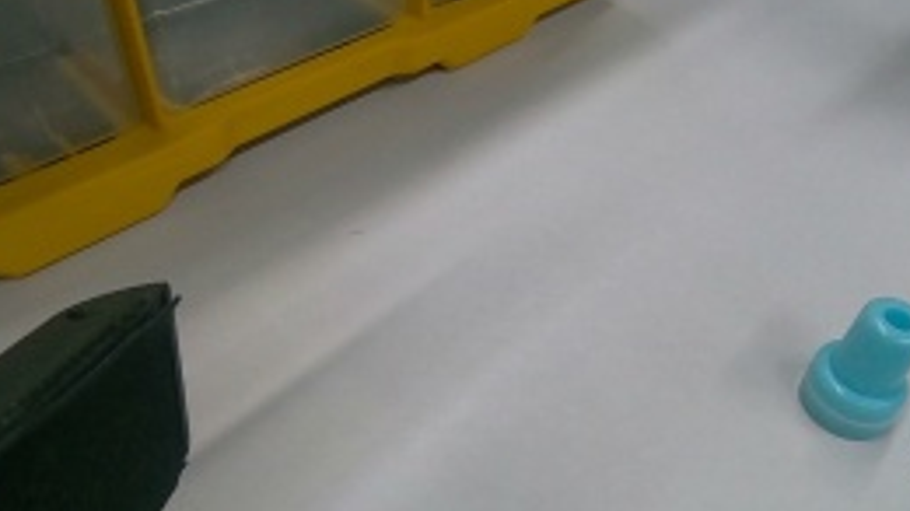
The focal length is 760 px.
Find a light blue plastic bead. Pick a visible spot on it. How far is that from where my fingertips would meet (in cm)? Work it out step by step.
Where the fingertips would meet: at (534, 313), depth ≈ 11.4 cm
Light blue plastic bead: at (852, 393), depth ≈ 20.6 cm
Ahead = object depth - fingertip depth = 20.6 - 11.4 = 9.2 cm
Right of the fingertips ≈ 9.5 cm
Down from the fingertips ≈ 2.8 cm
Straight-line distance = sqrt(ahead^2 + right^2 + down^2) = sqrt(9.2^2 + 9.5^2 + 2.8^2) = 13.5 cm
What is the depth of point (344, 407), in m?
0.21
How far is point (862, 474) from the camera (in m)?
0.20
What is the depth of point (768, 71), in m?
0.36
